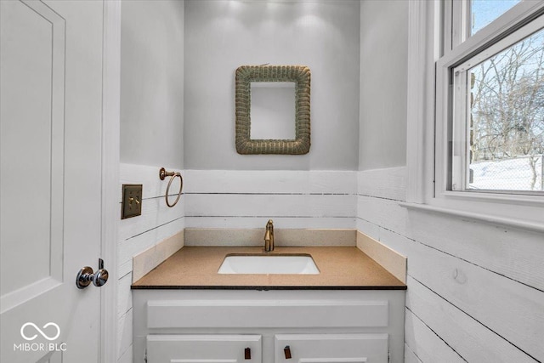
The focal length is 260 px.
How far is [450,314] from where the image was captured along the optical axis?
771 mm

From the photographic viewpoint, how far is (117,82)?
87 centimetres

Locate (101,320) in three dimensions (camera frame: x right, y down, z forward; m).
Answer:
(-0.53, 0.43, 0.81)

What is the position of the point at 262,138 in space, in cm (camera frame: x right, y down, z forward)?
(-6, -25, 153)

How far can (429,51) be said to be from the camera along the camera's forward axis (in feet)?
3.06

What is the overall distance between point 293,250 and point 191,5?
1.54 metres

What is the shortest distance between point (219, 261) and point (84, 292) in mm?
609

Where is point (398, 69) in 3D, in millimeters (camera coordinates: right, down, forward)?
(536, -476, 1106)

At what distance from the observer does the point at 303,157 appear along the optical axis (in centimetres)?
156

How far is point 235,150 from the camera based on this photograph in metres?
1.55

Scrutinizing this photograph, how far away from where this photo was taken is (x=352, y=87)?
1.55 m

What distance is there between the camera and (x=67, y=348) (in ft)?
2.24

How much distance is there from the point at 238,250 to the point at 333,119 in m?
0.94

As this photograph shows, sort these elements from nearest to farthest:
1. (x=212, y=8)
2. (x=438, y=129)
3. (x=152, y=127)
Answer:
(x=438, y=129) < (x=152, y=127) < (x=212, y=8)

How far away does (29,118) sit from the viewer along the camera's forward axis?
566 mm

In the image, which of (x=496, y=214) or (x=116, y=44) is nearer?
(x=496, y=214)

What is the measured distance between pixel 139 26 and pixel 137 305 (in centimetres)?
109

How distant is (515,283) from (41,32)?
119 centimetres

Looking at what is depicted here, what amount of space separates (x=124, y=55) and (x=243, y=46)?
78 centimetres

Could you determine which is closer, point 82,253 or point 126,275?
point 82,253

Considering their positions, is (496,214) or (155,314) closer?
(496,214)

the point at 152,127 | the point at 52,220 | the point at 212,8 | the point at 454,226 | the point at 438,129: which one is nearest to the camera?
the point at 52,220

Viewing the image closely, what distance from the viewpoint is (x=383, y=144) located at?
1234 mm
